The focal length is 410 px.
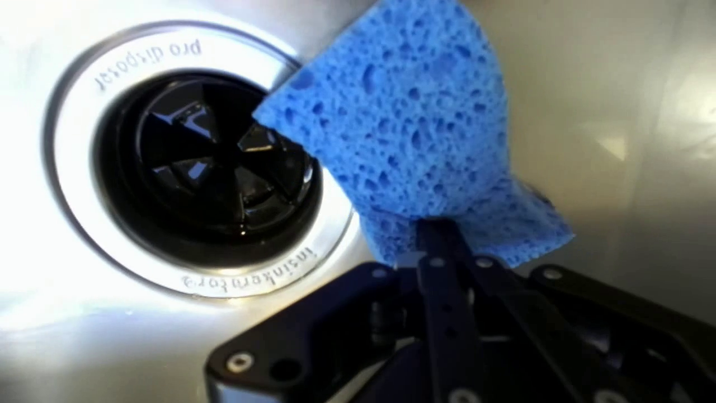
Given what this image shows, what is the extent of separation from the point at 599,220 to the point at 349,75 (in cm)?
13.2

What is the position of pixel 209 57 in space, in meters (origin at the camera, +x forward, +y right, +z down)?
(0.144, -0.053, -0.051)

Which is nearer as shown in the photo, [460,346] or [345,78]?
[460,346]

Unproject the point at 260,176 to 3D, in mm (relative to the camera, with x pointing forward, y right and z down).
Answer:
(200, -49, -13)

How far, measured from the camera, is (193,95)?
0.551 feet

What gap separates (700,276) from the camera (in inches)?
8.04

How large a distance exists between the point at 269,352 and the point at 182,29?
11.0 cm

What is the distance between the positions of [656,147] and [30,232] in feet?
0.84

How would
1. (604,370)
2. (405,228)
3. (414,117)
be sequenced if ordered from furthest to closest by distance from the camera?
(405,228) → (414,117) → (604,370)

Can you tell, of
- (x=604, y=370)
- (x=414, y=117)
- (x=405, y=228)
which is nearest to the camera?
(x=604, y=370)

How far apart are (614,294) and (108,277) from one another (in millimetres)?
192

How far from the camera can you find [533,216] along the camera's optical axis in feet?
0.52

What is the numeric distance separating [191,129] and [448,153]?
0.11 m

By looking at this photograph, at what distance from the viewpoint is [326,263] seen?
18.7cm

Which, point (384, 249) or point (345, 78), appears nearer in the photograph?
point (345, 78)

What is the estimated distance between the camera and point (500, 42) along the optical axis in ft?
0.48

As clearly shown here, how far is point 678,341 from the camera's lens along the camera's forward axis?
0.306ft

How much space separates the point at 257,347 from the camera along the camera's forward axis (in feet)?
0.29

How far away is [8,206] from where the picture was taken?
15.9cm

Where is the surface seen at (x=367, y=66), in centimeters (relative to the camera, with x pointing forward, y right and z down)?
(13.2, 0.2, -4.4)

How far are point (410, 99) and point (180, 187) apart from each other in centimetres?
12.0

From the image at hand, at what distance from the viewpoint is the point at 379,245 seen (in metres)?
0.16

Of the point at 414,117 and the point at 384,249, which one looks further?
the point at 384,249
